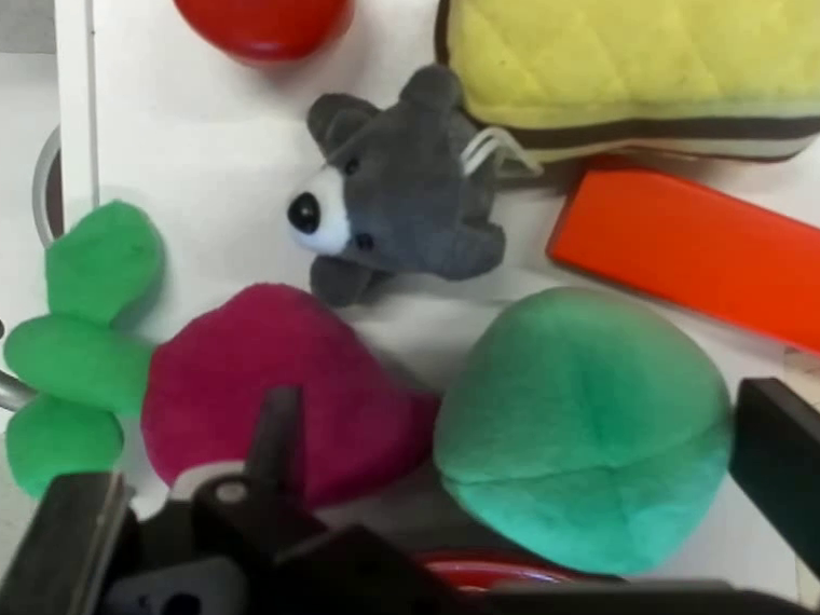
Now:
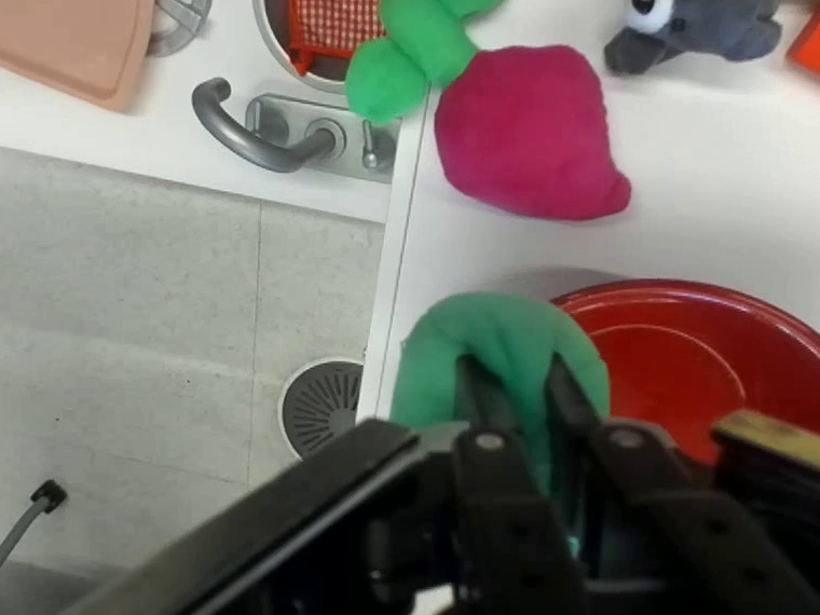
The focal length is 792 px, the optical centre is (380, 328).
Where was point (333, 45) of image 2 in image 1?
hidden
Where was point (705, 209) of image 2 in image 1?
hidden
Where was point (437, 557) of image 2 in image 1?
on the gripper
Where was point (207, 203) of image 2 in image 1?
hidden
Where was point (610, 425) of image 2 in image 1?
on the gripper
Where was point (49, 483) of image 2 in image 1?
out of view
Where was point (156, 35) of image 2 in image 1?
out of view
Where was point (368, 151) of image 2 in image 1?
hidden
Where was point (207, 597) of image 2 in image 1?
on the gripper
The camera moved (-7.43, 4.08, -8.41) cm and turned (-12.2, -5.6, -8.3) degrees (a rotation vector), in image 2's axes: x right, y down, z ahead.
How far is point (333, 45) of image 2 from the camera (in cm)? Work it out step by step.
Match in image 1: hidden, so can't triangulate
Depth by eye ~ 70.5 cm
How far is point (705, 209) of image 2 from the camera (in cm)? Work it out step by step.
Match in image 1: hidden, so can't triangulate
Depth by eye ~ 30.6 cm
